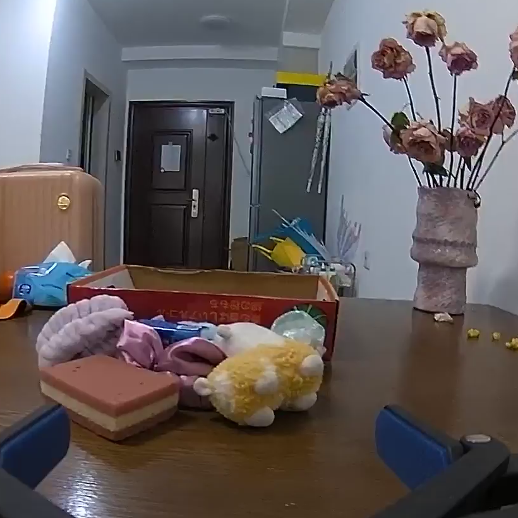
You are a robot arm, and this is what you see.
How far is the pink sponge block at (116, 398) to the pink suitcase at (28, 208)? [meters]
Just about 0.639 m.
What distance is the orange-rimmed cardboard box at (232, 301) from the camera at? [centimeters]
That's 54.1 cm.
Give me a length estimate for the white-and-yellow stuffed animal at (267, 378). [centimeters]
Looks like 9.7 cm.
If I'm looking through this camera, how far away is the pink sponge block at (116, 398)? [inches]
It's roughly 13.0 in from the lens.
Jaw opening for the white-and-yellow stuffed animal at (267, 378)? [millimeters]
It measures about 53 mm.
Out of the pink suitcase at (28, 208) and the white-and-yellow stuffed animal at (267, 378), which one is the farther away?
The pink suitcase is the farther one.
